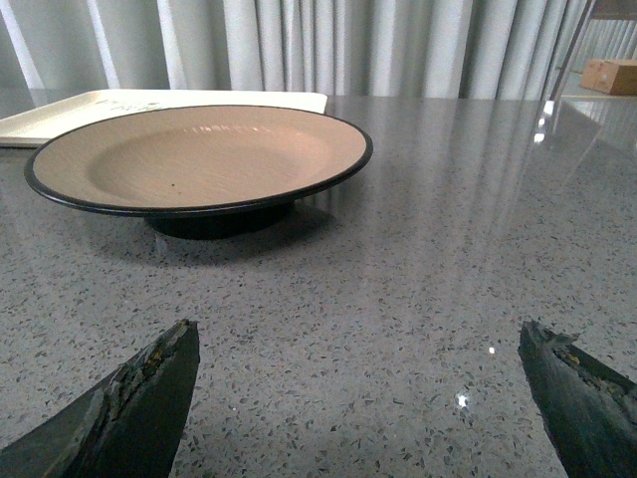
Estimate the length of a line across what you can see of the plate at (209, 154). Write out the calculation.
Real size ~ 18.7 cm
Edge pixels: (25, 172), (355, 172)
Size in pixels = 355 - 25 = 330 px
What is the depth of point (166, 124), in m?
0.341
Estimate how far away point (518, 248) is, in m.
0.253
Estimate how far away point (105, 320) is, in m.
0.190
